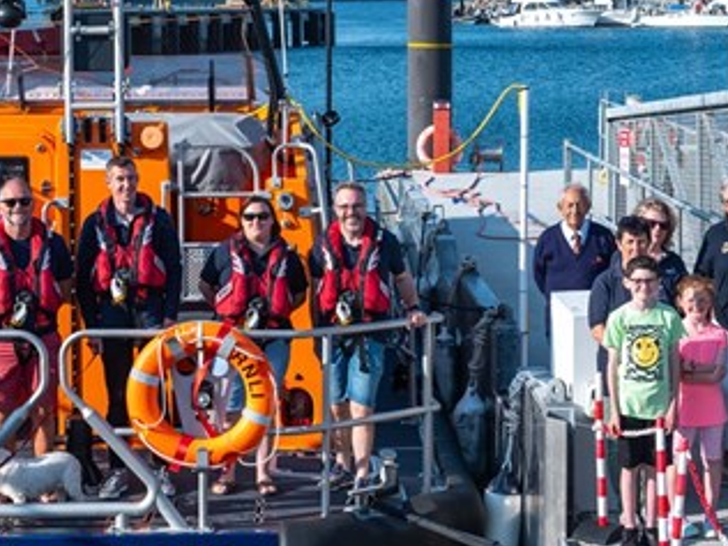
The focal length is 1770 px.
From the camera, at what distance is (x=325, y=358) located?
8177mm

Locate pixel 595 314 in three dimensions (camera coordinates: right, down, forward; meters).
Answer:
(1.17, 0.21, 8.95)

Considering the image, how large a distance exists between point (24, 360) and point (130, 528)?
102cm

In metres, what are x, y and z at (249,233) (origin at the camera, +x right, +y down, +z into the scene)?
(-0.55, -0.19, 8.60)

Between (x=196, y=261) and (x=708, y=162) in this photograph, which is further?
(x=708, y=162)

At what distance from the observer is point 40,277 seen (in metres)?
8.47

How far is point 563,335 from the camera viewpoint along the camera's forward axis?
9309 mm

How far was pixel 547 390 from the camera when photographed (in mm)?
9226

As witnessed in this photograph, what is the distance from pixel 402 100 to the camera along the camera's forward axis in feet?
200

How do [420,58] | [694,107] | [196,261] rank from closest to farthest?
[196,261] → [694,107] → [420,58]

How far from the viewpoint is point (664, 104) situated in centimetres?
1348

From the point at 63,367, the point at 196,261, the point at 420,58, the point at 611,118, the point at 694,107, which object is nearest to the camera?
the point at 63,367

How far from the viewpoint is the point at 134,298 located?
28.6ft

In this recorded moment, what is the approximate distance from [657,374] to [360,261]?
161cm

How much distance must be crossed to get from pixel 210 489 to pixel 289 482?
0.56 metres

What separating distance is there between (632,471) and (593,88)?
56801 mm

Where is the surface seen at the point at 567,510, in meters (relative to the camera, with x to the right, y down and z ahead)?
(1.01, 1.17, 8.78)

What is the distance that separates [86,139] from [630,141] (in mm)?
6854

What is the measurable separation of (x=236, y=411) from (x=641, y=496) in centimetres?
204

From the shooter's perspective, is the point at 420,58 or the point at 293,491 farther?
the point at 420,58

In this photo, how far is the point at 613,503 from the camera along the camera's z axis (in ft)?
29.2

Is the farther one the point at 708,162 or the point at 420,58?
the point at 420,58

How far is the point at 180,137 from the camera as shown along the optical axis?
1035 centimetres
